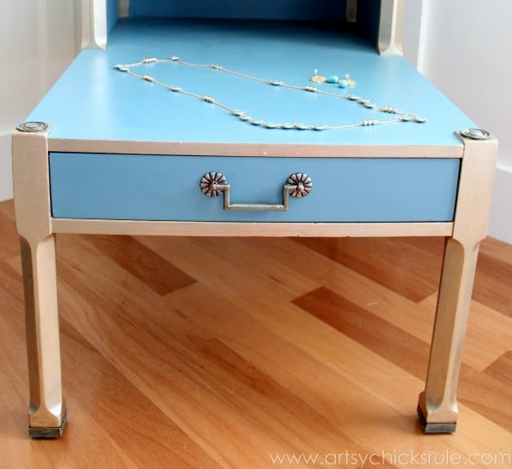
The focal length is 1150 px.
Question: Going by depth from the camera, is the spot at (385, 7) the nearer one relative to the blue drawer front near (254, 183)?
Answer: No

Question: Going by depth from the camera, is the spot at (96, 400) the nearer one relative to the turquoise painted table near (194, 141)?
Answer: No

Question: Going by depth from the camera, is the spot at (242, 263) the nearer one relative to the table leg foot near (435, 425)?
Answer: No

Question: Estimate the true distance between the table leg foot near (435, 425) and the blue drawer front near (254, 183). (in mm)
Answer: 381

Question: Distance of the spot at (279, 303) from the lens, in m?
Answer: 1.67

